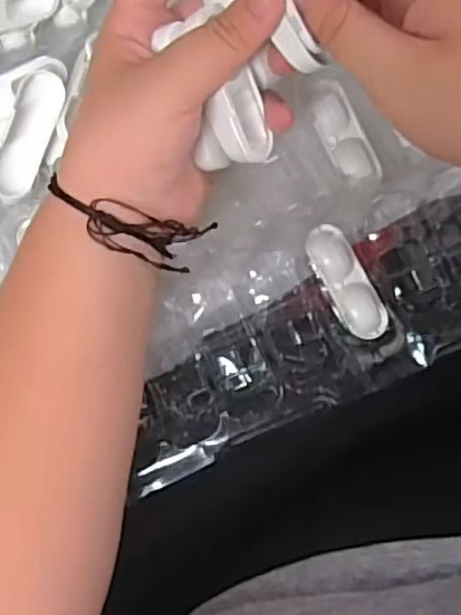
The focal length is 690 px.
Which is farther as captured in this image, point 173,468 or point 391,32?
point 173,468

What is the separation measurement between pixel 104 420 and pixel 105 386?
1.4cm

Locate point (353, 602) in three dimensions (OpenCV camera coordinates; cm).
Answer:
(4.5, 11.0, 27.7)

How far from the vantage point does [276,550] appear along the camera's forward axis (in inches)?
14.08

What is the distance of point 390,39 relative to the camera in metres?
0.25

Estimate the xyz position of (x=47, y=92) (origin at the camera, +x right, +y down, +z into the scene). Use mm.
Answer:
(-94, -111, 340)

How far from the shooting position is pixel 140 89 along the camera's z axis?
0.25m

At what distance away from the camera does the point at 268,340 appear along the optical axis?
1.216 ft

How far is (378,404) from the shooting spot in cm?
37.9

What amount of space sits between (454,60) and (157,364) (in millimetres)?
216

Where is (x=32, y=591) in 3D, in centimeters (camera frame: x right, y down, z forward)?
(-7.4, 10.4, 26.5)

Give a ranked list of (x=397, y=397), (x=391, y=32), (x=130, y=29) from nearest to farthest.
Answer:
(x=391, y=32), (x=130, y=29), (x=397, y=397)

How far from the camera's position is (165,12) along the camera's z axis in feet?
0.93

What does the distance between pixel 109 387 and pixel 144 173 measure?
3.52 inches

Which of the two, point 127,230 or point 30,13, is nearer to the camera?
point 127,230

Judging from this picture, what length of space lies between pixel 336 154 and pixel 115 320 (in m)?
0.15

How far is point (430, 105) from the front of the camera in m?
0.25

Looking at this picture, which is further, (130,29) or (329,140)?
(329,140)

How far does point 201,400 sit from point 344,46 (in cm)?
19.6

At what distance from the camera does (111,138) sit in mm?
260

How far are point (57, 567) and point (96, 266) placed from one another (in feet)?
0.38

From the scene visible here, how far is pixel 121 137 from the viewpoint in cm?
25.8

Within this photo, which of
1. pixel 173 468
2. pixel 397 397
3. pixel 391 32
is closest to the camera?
pixel 391 32
